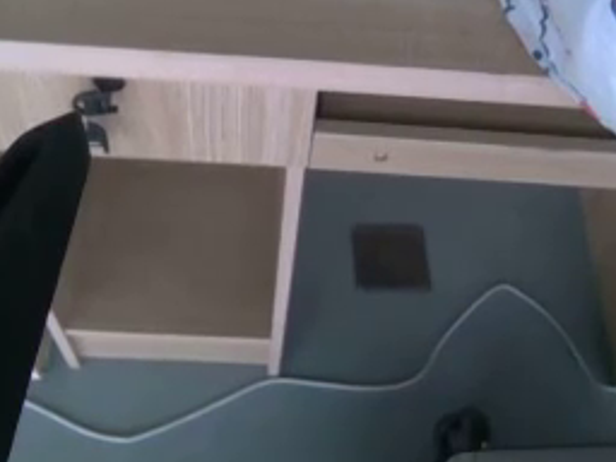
Of the surface at (75, 6) and the surface at (229, 357), the shallower in depth is the surface at (75, 6).
By my estimate, the surface at (135, 359) is 43.6 inches from the camera.
The real-world distance between the surface at (135, 359) and the surface at (229, 357) is approximately 5.1 inches.
Looking at the surface at (270, 297) and the surface at (453, 251), the camera sits closer to the surface at (270, 297).
Ranking the surface at (42, 1) and the surface at (386, 357) by depth, the farther comes out as the surface at (386, 357).
Measured point to point, the surface at (386, 357) and the surface at (453, 251) are 8.3 inches apart.
